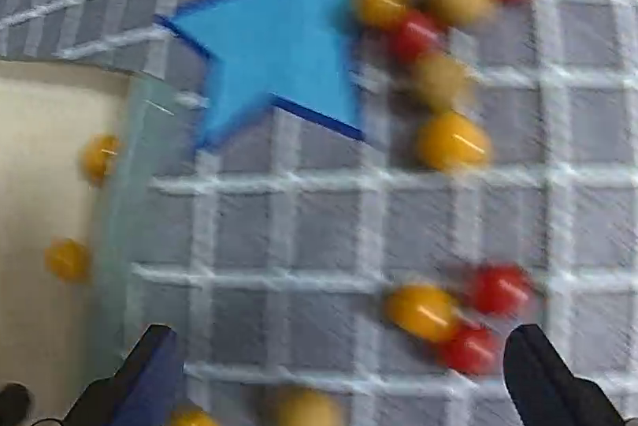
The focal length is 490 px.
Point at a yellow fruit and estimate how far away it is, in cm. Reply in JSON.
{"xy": [425, 312], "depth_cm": 17.7}
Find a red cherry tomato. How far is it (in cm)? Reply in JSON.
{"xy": [500, 287], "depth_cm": 17.1}
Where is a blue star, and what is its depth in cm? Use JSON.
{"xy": [276, 42], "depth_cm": 22.5}
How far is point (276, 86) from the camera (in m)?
0.222
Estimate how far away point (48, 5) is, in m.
0.274
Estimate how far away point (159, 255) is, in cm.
22.6
